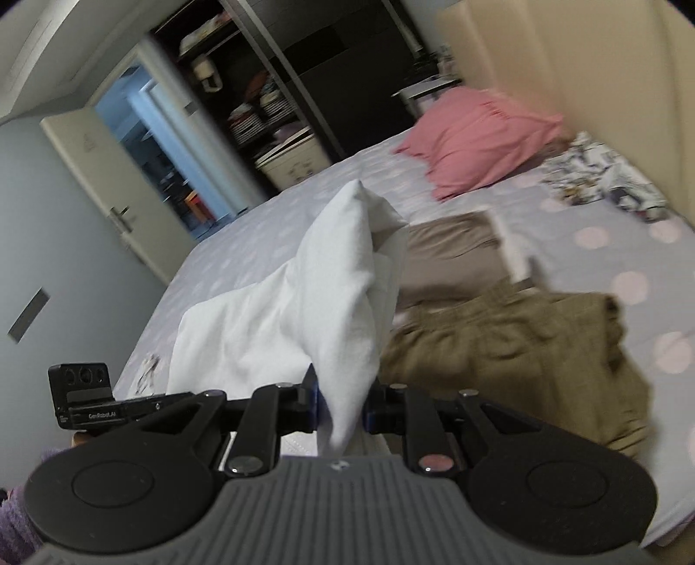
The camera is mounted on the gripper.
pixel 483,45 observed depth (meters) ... 0.9
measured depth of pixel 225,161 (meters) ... 2.5
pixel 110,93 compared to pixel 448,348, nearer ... pixel 448,348
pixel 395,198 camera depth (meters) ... 1.0
